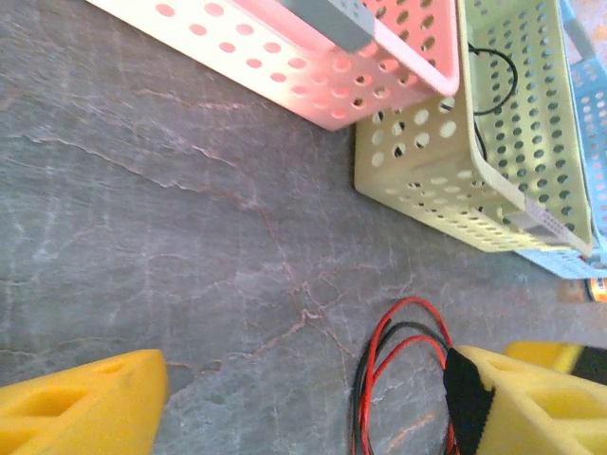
Seen in the photo, is the pink basket at (253, 42) positioned left or right of the green basket at (519, 199)? Answer: left
Picture the gripper moving 62 millimeters forward the way it points: would its fingertips end up past the pink basket at (253, 42)? Write 1 for yes and 0 for no. Answer: 0
Is the green basket at (519, 199) down or up from the pink basket at (253, 42), going by the image? Answer: down
